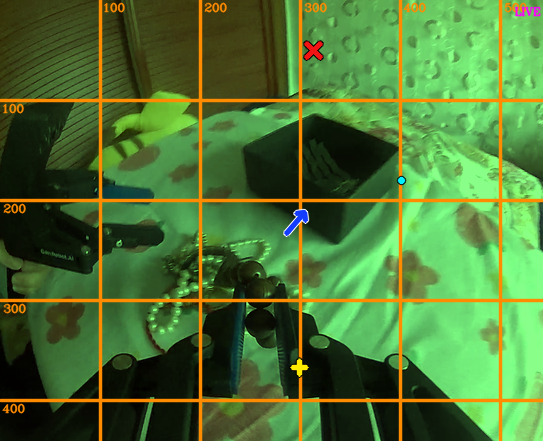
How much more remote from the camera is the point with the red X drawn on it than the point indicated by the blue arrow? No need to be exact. 159 centimeters.
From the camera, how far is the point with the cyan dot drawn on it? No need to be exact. 30 centimeters.
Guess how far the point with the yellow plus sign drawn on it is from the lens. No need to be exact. 7 centimeters.
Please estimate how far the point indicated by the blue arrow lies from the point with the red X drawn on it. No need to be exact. 218 centimeters.
